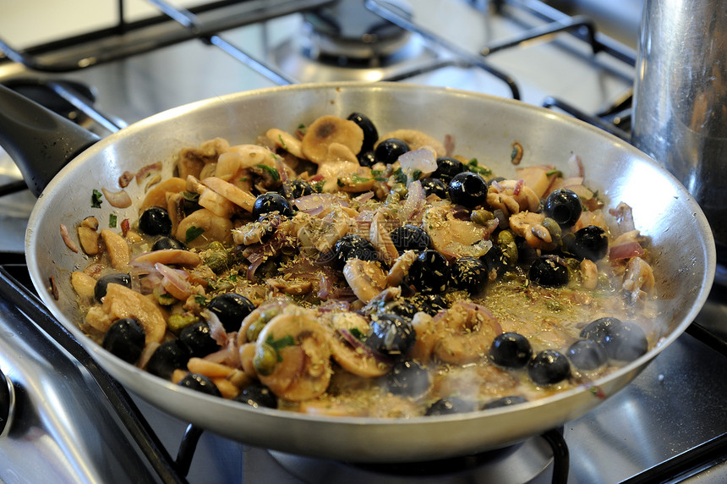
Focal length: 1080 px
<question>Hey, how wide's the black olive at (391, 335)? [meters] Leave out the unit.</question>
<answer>0.02</answer>
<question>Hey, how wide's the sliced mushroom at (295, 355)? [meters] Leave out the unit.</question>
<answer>0.03</answer>
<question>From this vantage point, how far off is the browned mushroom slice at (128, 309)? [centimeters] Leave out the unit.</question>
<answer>46</answer>
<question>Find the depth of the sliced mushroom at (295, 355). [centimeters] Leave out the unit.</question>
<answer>41</answer>
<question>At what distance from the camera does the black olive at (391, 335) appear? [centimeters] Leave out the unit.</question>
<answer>42</answer>
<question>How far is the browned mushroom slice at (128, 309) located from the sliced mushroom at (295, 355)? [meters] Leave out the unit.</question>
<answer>0.09</answer>
